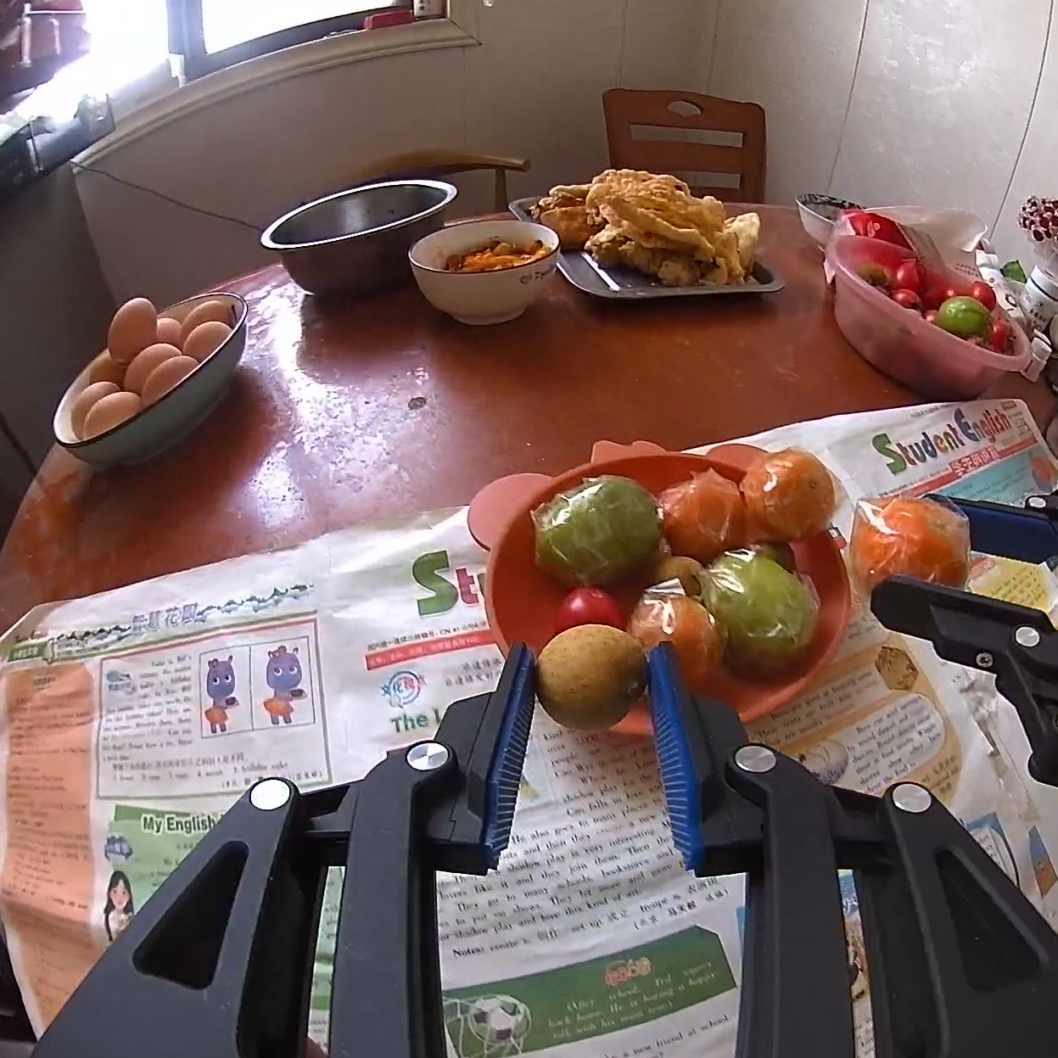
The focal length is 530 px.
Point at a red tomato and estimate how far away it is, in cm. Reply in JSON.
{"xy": [591, 607], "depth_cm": 19.6}
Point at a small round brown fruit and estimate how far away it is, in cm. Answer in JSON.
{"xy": [591, 678], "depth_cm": 11.2}
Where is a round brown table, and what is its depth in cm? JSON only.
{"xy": [386, 419], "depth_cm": 30.2}
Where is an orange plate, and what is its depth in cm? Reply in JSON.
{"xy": [515, 607], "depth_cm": 20.5}
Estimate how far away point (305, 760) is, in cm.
17.7
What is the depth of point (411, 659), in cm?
20.6
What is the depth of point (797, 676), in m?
0.190
